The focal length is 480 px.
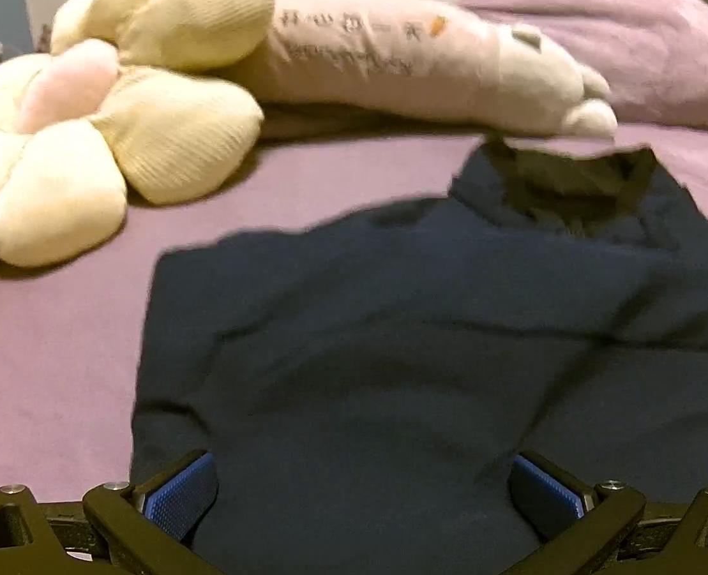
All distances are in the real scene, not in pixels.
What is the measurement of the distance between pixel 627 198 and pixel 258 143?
1.341 feet

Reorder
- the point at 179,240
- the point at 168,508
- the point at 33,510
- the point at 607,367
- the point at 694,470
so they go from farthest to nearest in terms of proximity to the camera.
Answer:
the point at 179,240 > the point at 607,367 > the point at 694,470 > the point at 168,508 > the point at 33,510

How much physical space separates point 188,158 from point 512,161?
0.286 m

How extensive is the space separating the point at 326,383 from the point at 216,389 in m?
0.042

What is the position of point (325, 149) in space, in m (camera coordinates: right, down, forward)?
(-0.031, -0.153, 0.511)

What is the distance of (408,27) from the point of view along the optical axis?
466 millimetres

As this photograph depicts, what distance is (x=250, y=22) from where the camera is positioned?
42.5 cm

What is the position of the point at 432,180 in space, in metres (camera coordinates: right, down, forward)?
(0.069, -0.096, 0.418)

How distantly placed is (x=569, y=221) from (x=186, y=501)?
285 mm

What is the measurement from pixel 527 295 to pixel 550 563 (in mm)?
127

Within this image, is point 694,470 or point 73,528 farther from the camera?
point 694,470

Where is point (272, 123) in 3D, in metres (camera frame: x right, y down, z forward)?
(-0.095, -0.194, 0.535)

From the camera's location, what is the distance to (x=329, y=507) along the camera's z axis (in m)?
0.126

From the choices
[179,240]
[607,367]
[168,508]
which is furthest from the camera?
[179,240]

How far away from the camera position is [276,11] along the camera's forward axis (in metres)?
0.469

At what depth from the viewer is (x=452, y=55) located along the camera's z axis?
46.7cm

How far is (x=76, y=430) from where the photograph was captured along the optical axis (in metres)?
0.213

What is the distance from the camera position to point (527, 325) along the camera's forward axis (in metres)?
0.169

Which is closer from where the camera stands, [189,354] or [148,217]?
[189,354]

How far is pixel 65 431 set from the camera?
21.3 centimetres

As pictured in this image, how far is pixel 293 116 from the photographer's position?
537 millimetres

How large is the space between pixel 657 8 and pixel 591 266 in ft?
2.188
